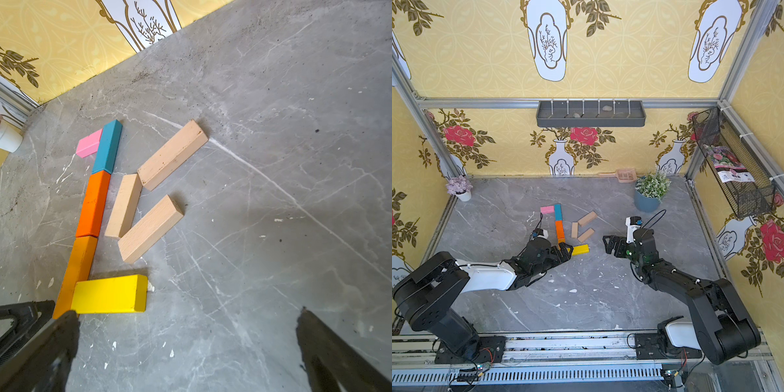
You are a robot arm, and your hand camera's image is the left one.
The approach-axis offset between the TCP and the tan blocks located at (150, 230) is 5 inches.
To bring the tool in line with the tan blocks located at (150, 230), nudge it left.
